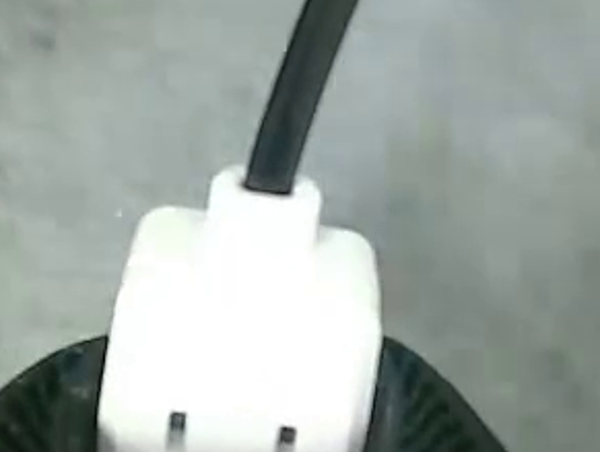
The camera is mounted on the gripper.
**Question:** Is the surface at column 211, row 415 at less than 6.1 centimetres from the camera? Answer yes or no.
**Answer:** no

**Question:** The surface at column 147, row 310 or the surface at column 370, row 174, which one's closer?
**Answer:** the surface at column 147, row 310

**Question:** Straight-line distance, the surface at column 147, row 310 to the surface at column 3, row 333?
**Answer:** 8.6 centimetres

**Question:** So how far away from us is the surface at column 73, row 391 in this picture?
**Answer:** 11.7 centimetres

